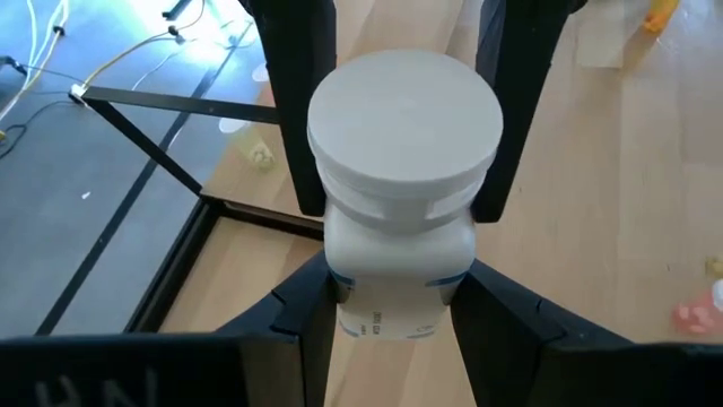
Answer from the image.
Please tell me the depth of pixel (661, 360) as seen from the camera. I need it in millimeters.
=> ~37 millimeters
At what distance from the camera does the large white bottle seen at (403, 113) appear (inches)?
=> ~2.9 inches
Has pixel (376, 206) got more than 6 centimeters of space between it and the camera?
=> Yes
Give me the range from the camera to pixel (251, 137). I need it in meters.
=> ~0.335 meters
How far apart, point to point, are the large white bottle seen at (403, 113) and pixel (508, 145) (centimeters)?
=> ~3.7 centimeters
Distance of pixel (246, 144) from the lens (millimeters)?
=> ~337 millimeters
